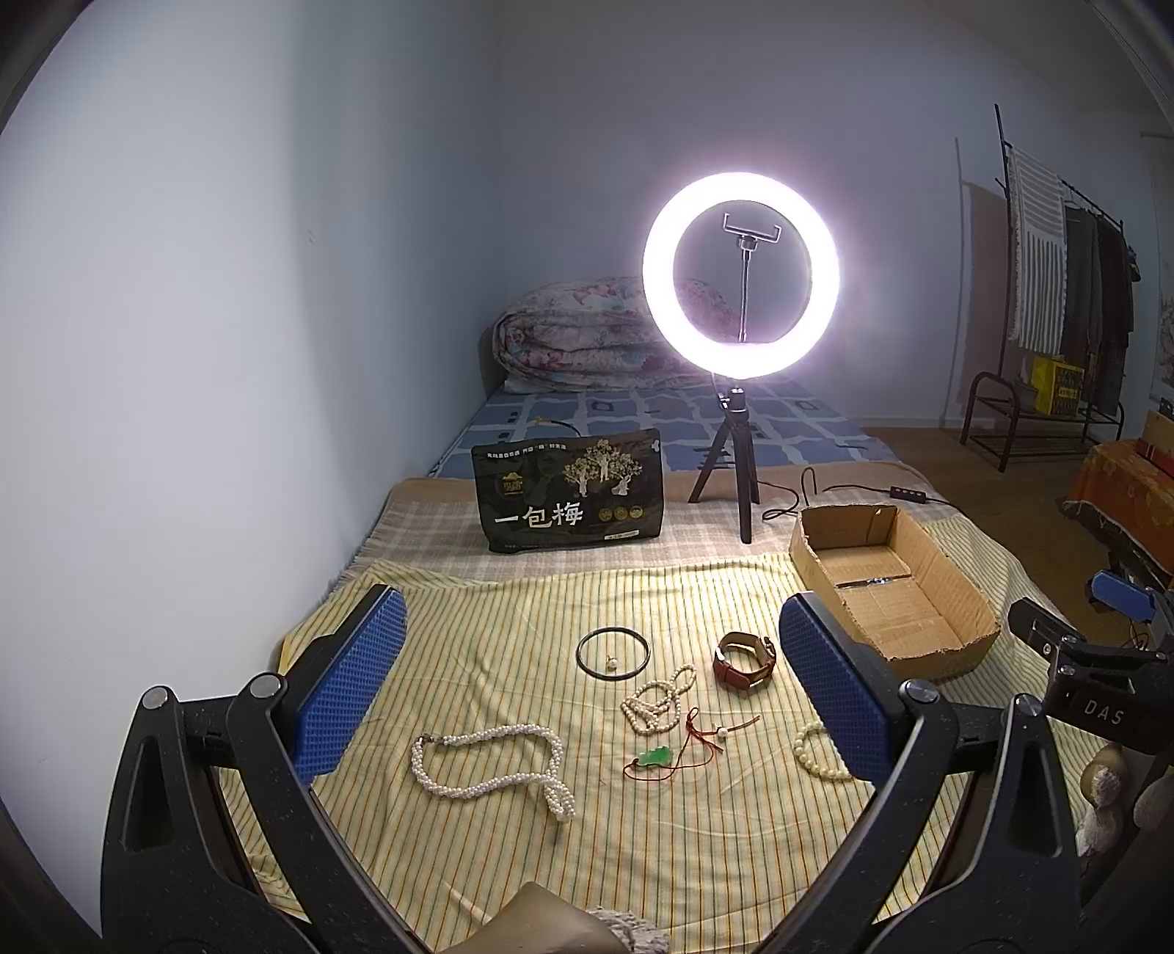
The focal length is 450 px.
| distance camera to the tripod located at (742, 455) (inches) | 23 |
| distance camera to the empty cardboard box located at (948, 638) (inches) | 14 |
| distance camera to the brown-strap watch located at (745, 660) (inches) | 16 |
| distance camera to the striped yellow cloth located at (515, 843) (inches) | 9 |
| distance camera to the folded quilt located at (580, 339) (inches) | 51 |
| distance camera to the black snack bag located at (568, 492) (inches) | 23 |
